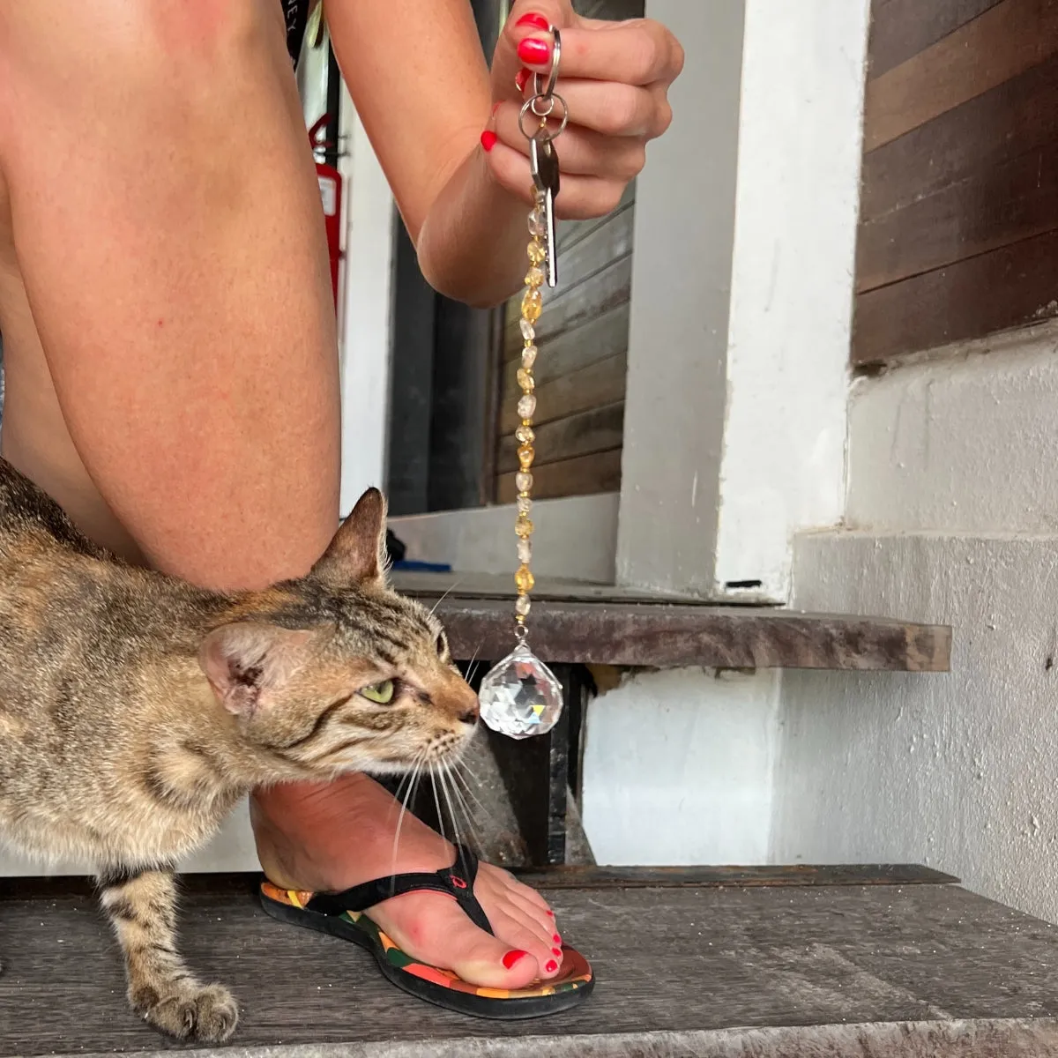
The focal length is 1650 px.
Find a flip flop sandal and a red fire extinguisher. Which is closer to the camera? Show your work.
Flip flop sandal: at (416, 972), depth ≈ 108.1 cm
Red fire extinguisher: at (330, 201), depth ≈ 277.4 cm
Compare the depths: 108.1 < 277.4
Answer: flip flop sandal
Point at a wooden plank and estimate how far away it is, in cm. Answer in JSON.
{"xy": [695, 635], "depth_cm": 143.0}
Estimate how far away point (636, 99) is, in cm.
99.9
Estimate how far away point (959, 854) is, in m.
1.403
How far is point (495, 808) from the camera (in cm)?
156.0
